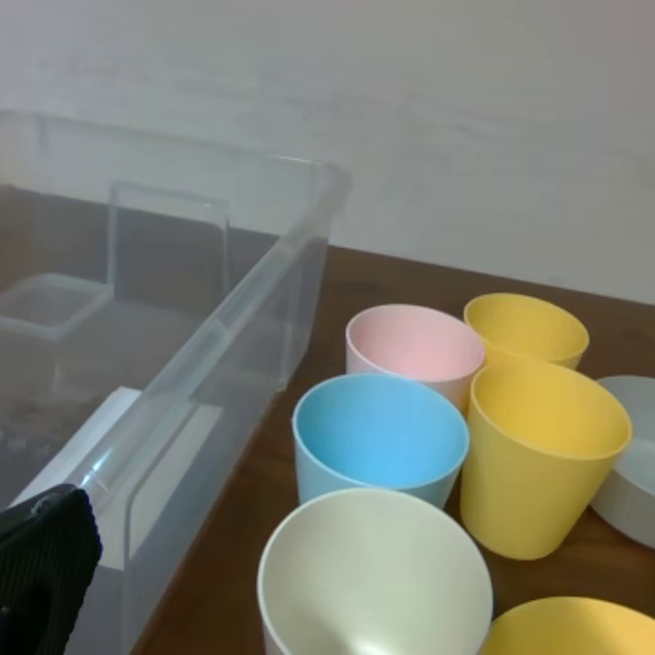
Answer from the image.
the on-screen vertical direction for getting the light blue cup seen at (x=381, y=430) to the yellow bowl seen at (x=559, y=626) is down
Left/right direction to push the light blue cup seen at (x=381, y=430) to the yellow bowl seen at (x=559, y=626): right.
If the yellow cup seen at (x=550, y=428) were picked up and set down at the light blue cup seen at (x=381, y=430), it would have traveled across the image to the left.
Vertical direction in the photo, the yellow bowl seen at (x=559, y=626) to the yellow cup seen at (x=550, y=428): up.
